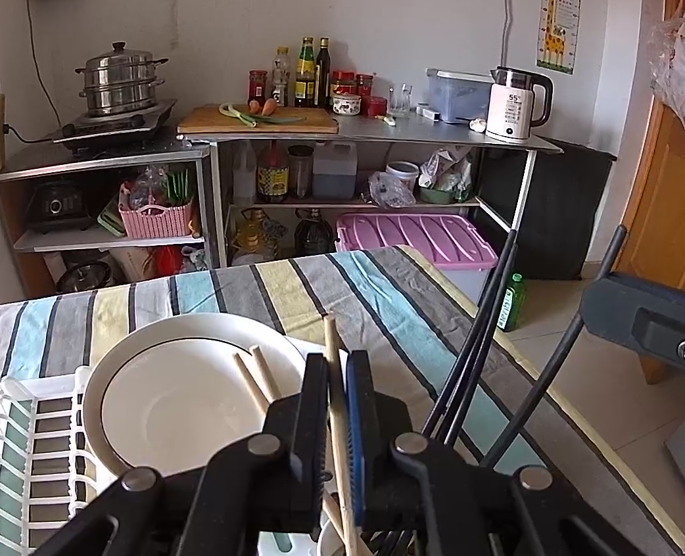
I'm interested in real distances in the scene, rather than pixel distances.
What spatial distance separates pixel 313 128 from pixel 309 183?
1.395ft

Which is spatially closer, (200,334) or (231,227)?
(200,334)

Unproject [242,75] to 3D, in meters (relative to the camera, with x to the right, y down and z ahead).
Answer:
(-0.360, -0.728, 1.296)

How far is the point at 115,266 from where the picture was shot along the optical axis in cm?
133.1

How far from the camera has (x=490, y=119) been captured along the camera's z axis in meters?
1.17

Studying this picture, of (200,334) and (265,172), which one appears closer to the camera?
(200,334)

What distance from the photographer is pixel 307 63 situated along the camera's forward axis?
127.4cm

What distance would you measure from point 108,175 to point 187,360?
112.6 centimetres

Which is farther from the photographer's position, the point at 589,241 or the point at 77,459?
the point at 589,241

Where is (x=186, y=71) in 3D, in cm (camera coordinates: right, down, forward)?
(-56.3, -74.0, 124.6)

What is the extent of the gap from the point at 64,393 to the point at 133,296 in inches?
6.19

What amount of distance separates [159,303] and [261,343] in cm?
20.5

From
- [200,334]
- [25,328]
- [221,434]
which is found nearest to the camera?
[221,434]

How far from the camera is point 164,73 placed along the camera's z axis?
1.23m

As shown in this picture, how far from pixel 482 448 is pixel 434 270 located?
0.898ft

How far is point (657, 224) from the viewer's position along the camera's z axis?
1.39 meters

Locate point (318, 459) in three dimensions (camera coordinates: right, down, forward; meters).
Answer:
(-0.005, 0.038, 0.078)

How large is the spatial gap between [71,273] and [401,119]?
4.266ft

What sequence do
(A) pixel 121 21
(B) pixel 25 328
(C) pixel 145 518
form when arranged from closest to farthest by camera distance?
(C) pixel 145 518, (B) pixel 25 328, (A) pixel 121 21

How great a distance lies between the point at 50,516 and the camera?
198 millimetres

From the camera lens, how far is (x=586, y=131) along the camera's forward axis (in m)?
1.66

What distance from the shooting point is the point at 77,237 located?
42.22 inches

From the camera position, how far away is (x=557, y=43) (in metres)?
1.41
